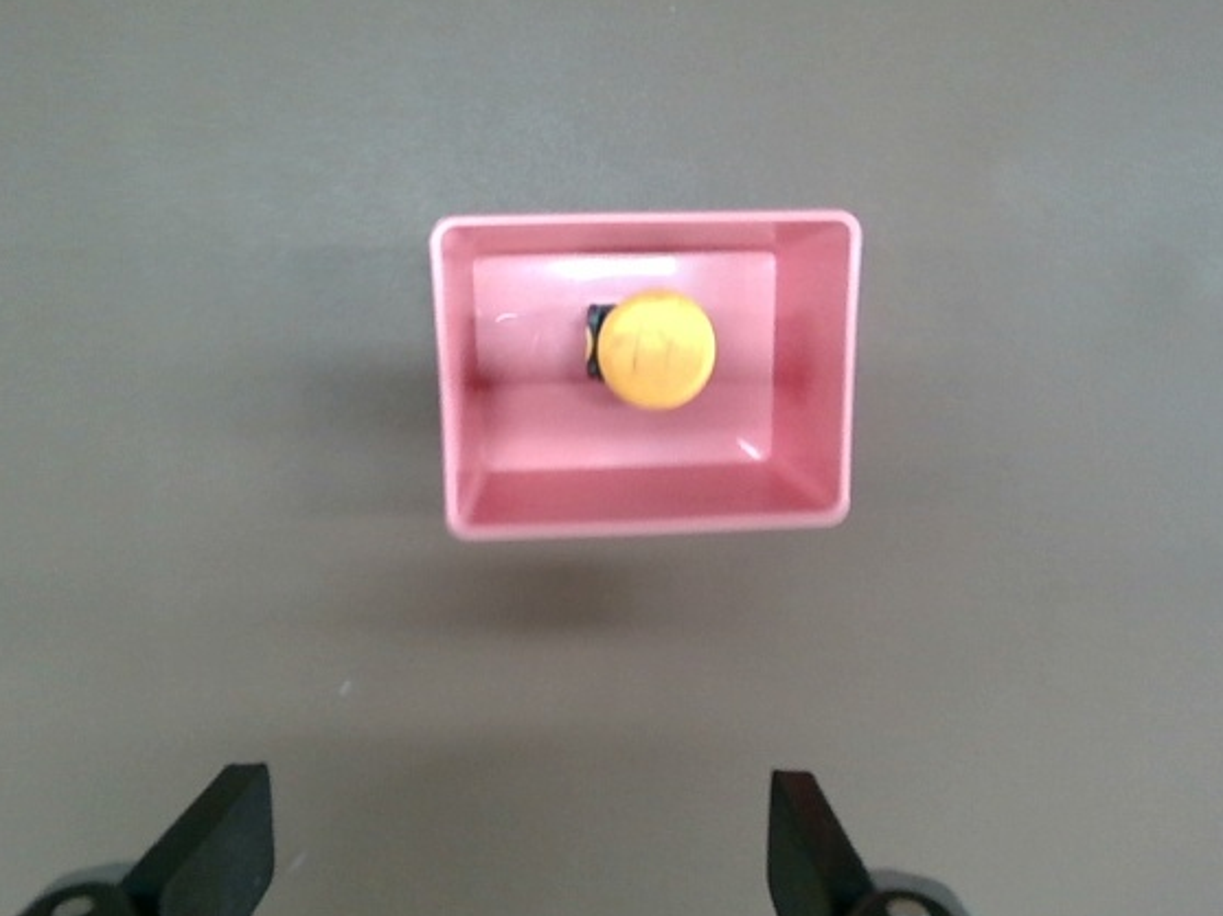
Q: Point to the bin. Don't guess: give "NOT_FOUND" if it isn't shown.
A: (820, 373)
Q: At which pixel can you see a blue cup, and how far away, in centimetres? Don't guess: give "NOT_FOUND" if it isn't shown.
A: NOT_FOUND
